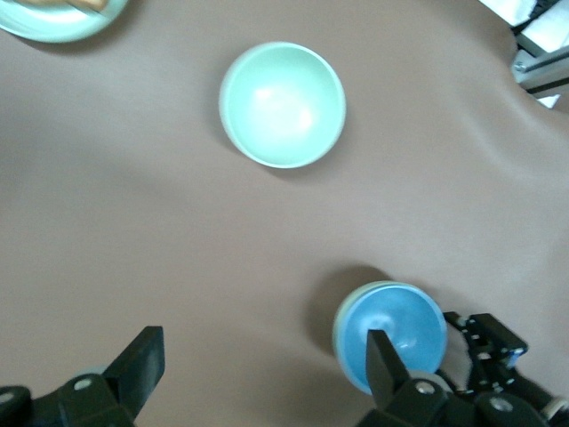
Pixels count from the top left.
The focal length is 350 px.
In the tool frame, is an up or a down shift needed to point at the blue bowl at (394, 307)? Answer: Down
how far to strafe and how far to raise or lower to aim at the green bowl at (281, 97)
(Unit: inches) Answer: 0.1 in to the right and 7.3 in up
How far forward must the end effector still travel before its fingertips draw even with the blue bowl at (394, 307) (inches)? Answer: Approx. 11.2 in
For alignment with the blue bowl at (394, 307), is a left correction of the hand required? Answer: No
